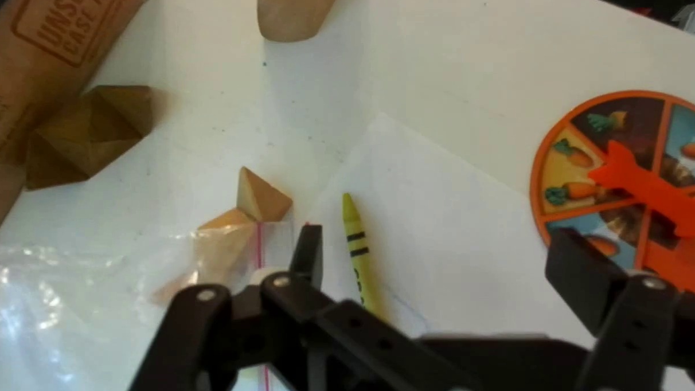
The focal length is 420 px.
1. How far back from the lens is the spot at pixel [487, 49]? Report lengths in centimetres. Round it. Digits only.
20
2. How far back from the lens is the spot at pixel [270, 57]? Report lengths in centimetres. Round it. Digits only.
20
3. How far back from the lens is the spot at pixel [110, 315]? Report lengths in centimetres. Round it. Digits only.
18
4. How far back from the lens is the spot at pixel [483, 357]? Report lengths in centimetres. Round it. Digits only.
9
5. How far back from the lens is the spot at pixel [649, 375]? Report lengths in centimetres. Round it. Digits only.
7
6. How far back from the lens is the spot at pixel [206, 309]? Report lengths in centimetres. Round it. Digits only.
10
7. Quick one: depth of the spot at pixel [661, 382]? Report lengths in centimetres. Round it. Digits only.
7
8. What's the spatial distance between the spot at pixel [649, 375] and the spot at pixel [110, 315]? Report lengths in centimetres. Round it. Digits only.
19
